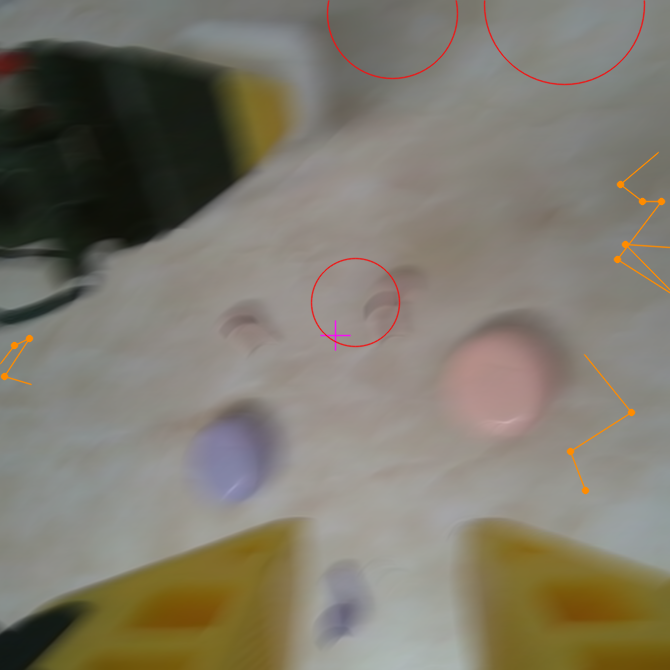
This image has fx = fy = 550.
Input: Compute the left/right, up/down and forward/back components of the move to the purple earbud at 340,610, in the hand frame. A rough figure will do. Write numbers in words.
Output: left twenty-one millimetres / down one hundred seventy-one millimetres / forward one hundred twenty-one millimetres
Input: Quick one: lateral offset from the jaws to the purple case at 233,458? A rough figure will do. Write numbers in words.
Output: left eighty-one millimetres
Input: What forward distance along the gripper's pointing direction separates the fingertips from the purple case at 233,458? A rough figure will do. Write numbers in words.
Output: one hundred seventy-six millimetres
